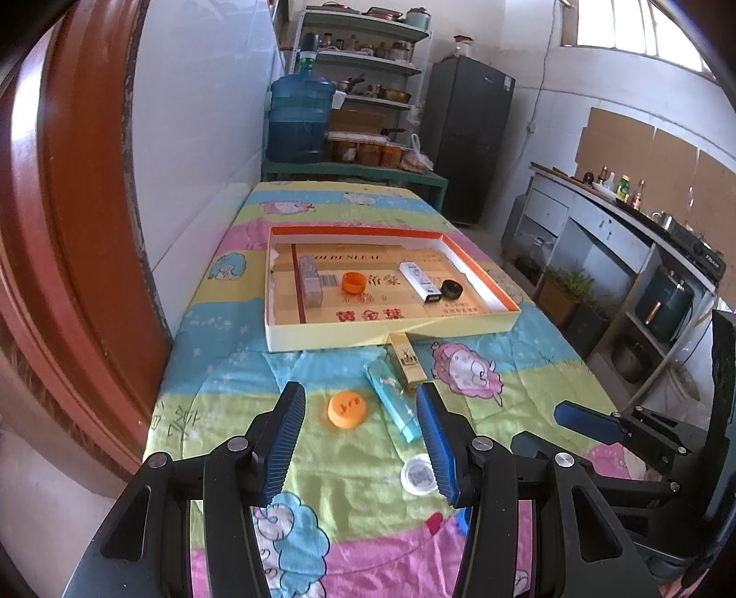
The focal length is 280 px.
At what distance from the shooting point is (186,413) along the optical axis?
18.8 cm

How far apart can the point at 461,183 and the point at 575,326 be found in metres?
1.494

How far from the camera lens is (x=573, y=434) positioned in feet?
0.711

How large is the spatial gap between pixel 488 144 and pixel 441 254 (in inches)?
82.80

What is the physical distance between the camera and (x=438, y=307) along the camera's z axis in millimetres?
352

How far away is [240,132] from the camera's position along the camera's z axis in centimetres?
49.2

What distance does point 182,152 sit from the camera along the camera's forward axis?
0.228 metres

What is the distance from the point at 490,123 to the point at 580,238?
1.272 metres

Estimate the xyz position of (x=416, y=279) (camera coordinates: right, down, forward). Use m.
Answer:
(0.072, -0.048, 0.373)

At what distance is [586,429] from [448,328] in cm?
18.4

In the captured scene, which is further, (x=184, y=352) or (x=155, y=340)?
(x=184, y=352)

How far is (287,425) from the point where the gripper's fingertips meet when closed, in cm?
4.5

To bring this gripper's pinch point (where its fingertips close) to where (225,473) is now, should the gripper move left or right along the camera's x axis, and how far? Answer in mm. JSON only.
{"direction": "left", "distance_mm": 37}

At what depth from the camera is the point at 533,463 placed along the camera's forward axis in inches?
2.67

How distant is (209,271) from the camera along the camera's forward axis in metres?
0.346

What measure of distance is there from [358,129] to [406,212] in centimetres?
72.2

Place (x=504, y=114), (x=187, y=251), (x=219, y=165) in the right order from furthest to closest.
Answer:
1. (x=504, y=114)
2. (x=219, y=165)
3. (x=187, y=251)

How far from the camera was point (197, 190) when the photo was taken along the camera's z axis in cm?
29.6

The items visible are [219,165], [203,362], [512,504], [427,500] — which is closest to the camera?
[512,504]

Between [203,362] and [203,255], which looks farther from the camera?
[203,255]

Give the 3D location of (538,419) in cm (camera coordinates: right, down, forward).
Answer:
(17.6, 10.4, 23.2)

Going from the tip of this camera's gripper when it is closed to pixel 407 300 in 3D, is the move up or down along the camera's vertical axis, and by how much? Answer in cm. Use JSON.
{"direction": "up", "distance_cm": 5.3}

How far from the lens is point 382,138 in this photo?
3.496ft

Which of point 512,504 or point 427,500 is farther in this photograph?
point 427,500

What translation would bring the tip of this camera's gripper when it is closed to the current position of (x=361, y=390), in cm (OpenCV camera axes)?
(-0.1, 3.0, 10.8)

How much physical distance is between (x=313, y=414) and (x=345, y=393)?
3.1 cm

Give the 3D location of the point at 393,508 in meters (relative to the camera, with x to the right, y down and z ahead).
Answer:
(0.021, 0.133, 0.162)
